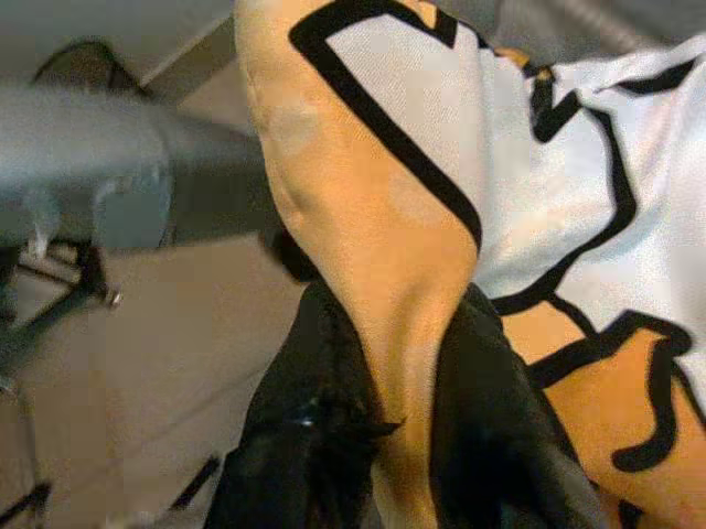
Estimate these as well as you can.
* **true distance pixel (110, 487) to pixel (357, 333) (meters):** 1.003
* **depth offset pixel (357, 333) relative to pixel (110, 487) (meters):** -0.787
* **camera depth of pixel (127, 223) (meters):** 0.254
